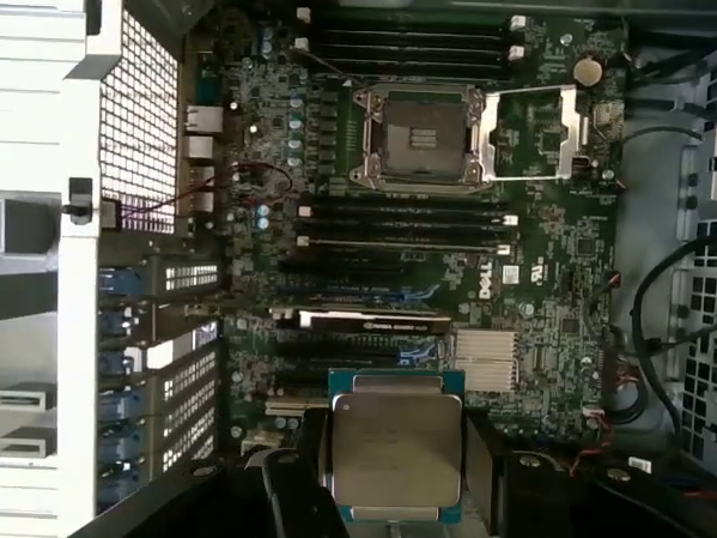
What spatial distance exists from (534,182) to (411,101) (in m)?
0.11

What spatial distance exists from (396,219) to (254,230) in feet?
0.34

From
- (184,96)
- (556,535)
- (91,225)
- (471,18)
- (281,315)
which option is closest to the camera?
(556,535)

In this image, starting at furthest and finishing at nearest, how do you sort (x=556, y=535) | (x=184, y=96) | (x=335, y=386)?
(x=184, y=96) > (x=335, y=386) > (x=556, y=535)

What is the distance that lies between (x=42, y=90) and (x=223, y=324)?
23.2 centimetres

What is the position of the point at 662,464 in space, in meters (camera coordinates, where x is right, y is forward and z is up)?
(0.224, 0.340, -0.144)

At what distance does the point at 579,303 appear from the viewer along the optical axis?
34.6cm

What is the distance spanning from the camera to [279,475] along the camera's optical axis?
0.337ft

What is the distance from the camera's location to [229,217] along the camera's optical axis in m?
0.34

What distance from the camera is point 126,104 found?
0.24 metres

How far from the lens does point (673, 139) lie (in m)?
0.36

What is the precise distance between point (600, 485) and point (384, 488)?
7.4 cm

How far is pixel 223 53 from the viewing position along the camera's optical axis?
1.117ft

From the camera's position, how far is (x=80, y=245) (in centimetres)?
19.7

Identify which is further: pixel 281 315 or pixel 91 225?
pixel 281 315

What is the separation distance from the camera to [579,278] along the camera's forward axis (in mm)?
346

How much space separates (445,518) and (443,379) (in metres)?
0.05

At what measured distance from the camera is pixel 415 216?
0.34 m

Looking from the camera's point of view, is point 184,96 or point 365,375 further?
point 184,96

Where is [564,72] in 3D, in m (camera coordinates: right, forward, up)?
(0.148, 0.340, 0.141)

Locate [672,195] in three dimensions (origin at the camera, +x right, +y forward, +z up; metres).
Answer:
(0.238, 0.357, 0.055)

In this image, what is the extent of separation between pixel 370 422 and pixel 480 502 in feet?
0.14

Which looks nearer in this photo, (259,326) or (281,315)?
(281,315)
